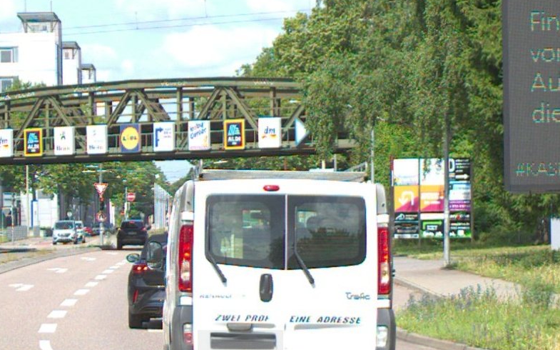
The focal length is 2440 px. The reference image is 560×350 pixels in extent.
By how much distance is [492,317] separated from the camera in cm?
3712

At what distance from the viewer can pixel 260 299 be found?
19.6 metres

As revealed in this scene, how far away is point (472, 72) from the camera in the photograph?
6875 cm

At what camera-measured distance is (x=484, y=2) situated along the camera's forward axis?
6482cm

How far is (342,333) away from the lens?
771 inches
